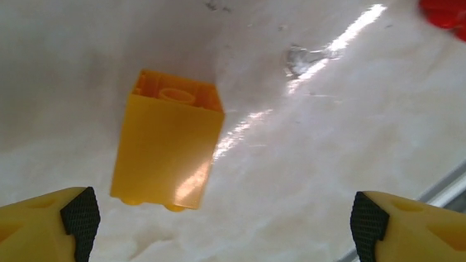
Determine the lateral and vertical displacement of the end effector required to align it with the lone yellow lego near <168, 138> in the gripper's own frame. Tell me briefly. Write "None" for anything that's not in the picture.
Answer: Shift 1.9 cm to the left and 1.0 cm up.
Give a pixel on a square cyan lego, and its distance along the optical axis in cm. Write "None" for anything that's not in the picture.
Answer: None
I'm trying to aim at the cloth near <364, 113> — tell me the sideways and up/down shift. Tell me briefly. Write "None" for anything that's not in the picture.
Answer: None
